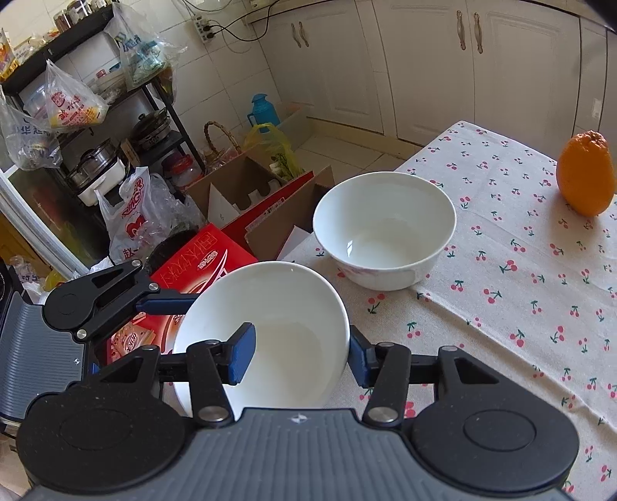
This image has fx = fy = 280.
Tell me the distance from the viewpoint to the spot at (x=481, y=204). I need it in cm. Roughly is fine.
About 25 cm.

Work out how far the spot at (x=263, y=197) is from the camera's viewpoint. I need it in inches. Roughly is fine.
About 41 in.

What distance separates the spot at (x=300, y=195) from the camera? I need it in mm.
About 694 mm.

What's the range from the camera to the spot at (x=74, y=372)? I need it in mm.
About 121 mm.

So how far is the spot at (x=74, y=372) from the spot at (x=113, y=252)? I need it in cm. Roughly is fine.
About 110 cm.

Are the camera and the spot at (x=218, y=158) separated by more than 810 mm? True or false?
True.

